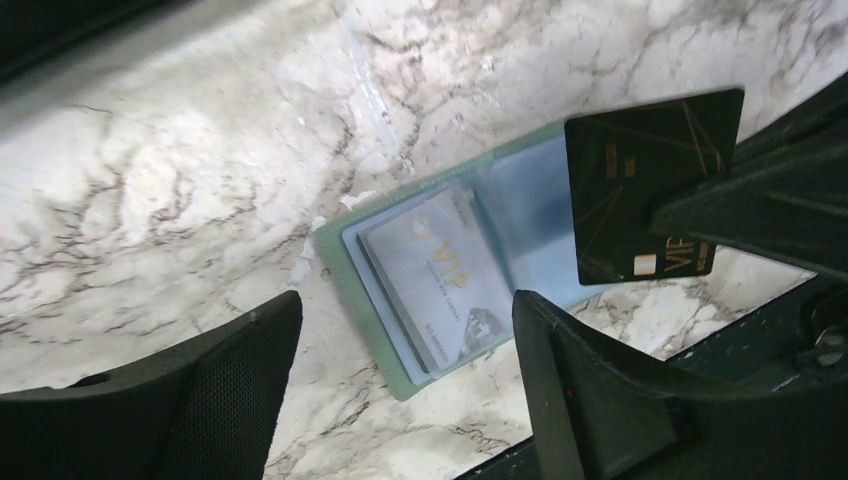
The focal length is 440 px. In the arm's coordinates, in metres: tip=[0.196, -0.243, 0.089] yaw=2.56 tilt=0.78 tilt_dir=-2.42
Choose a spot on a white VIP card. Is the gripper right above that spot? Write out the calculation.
White VIP card: pixel (434, 264)
Where the gripper would land: (376, 265)
Gap right in the picture ≈ 0.031 m
Gap up in the picture ≈ -0.001 m
Picture right, in the arm's axes = (cos(yaw), sin(yaw)) = (cos(2.56), sin(2.56)) = (-0.836, 0.549)
Picture up, in the arm's axes = (-sin(yaw), cos(yaw)) = (-0.549, -0.836)
Move = gap right * picture right + gap up * picture up = 0.031 * (-0.836, 0.549) + (-0.001) * (-0.549, -0.836) = (-0.025, 0.018) m
Goal = tip + move = (0.196, -0.243) + (-0.025, 0.018) = (0.171, -0.225) m
Distance to move = sqrt((-0.025)^2 + 0.018^2) = 0.031 m
Lined up (within 0.02 m)? 0.031 >= 0.02, so no
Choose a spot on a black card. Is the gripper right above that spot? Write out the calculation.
Black card: pixel (646, 149)
Where the gripper would land: (376, 265)
Gap right in the picture ≈ 0.082 m
Gap up in the picture ≈ 0.052 m
Picture right, in the arm's axes = (cos(yaw), sin(yaw)) = (cos(2.56), sin(2.56)) = (-0.836, 0.549)
Picture up, in the arm's axes = (-sin(yaw), cos(yaw)) = (-0.549, -0.836)
Move = gap right * picture right + gap up * picture up = 0.082 * (-0.836, 0.549) + 0.052 * (-0.549, -0.836) = (-0.097, 0.002) m
Goal = tip + move = (0.196, -0.243) + (-0.097, 0.002) = (0.099, -0.241) m
Distance to move = sqrt((-0.097)^2 + 0.002^2) = 0.097 m
Lined up (within 0.02 m)? 0.097 >= 0.02, so no
